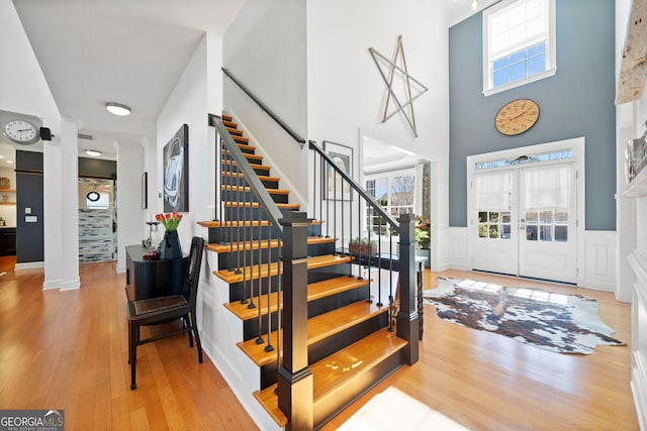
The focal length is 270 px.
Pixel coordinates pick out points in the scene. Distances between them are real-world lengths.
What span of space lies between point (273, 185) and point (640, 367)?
10.9 ft

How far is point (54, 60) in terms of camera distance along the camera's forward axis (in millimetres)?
2619

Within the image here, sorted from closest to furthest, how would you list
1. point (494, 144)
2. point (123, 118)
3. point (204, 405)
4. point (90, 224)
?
point (204, 405) < point (123, 118) < point (494, 144) < point (90, 224)

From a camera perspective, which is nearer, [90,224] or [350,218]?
[350,218]

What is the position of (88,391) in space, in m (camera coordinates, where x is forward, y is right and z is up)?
(1.75, -1.53, -1.15)

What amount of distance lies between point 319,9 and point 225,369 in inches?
151

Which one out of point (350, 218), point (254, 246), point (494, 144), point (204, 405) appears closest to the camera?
point (204, 405)

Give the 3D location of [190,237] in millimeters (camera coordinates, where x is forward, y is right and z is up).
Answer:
(2801, -1389, -232)

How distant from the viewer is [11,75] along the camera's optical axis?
150 inches

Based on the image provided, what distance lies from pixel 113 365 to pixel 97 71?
2.90 meters

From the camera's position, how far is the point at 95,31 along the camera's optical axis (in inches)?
88.3

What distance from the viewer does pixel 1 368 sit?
198 centimetres

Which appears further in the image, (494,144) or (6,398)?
(494,144)

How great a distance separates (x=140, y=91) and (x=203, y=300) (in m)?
2.79

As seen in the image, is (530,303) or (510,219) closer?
(530,303)

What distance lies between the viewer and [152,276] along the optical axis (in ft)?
8.49

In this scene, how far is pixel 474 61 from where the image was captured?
17.6 ft

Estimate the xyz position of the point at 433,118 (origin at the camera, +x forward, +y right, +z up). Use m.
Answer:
(5.20, 2.13, 1.88)

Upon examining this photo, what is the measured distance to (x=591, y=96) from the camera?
4.12m

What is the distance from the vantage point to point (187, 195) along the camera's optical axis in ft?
9.10

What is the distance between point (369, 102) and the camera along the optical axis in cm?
382

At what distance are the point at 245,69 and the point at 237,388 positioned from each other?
429 cm

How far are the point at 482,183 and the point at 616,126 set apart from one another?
1868 millimetres
